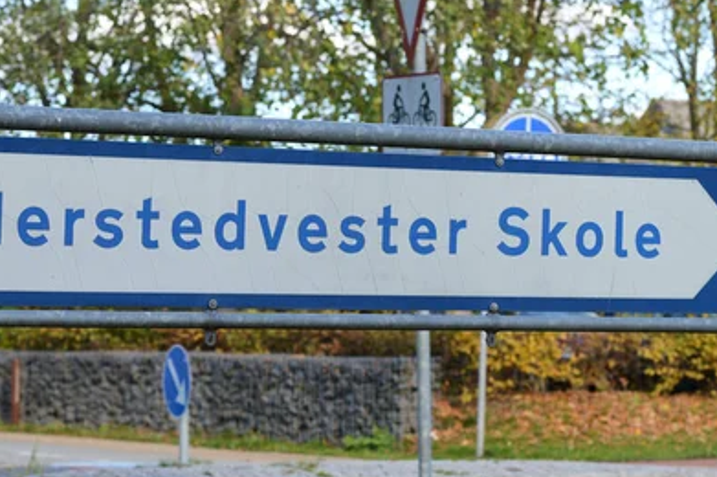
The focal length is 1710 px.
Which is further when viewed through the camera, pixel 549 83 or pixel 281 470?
pixel 549 83

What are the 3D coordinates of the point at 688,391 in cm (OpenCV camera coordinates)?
(392, 182, 2027)

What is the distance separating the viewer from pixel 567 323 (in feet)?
14.5

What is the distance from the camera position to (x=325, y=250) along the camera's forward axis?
4339 mm

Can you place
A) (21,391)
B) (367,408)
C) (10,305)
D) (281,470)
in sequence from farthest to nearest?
(21,391) → (367,408) → (281,470) → (10,305)

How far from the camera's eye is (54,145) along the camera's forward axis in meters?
4.15

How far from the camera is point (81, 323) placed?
4.09 metres

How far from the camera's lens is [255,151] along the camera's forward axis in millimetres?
4284

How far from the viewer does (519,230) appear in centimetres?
448

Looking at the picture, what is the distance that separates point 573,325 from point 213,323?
0.93 meters

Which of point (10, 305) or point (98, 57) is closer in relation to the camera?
point (10, 305)

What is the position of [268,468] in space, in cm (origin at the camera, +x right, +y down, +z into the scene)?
(-67, 172, 1285)

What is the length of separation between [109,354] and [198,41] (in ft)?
12.8

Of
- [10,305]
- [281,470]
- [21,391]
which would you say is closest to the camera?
[10,305]

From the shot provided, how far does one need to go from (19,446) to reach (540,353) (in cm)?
585

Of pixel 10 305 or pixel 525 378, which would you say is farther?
pixel 525 378

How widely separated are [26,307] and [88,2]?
18.5 metres

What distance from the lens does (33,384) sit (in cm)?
2149

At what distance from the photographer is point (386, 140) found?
14.0 feet

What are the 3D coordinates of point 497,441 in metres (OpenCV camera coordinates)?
(1.45, 2.11, 17.83)

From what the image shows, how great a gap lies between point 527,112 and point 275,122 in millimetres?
8687

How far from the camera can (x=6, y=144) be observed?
4.10 meters

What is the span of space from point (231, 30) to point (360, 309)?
52.4 ft
